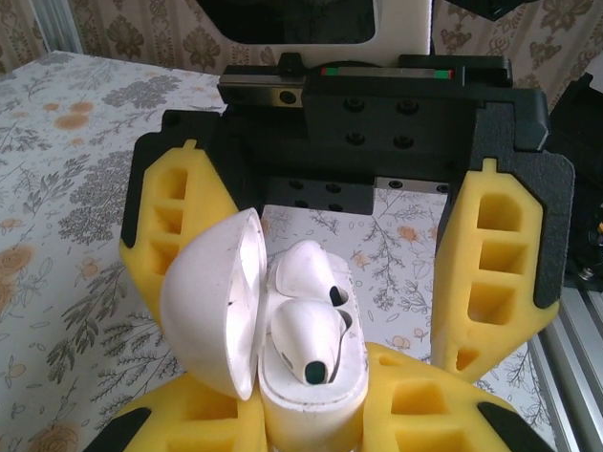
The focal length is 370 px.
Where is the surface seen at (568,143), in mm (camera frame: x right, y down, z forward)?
(247, -76, 339)

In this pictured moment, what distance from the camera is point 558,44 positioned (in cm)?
56.5

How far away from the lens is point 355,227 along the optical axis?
1.257 feet

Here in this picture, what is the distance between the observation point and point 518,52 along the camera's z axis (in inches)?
22.91

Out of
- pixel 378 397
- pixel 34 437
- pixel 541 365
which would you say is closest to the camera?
pixel 378 397

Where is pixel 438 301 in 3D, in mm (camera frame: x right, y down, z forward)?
(39, 22, 106)

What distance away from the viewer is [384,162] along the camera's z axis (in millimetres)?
138

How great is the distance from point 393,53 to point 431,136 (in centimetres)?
2.9

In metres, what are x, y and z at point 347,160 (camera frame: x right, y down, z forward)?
(0.018, -0.025, 0.142)

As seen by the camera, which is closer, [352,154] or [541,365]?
[352,154]

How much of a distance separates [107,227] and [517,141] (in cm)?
35.4

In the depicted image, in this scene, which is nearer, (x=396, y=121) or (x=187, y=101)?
(x=396, y=121)

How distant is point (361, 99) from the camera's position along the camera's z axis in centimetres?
11.1

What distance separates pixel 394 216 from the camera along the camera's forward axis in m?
0.401

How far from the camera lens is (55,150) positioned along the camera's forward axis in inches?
17.27

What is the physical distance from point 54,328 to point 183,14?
55.7 cm

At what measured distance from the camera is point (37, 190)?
38.4 centimetres

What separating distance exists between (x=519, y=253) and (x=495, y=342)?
24 mm

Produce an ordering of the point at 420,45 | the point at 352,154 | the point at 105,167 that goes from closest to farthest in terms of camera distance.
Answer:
the point at 420,45 < the point at 352,154 < the point at 105,167

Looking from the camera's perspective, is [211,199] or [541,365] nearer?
[211,199]

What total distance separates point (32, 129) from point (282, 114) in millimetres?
468

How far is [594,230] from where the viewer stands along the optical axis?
1.243 feet
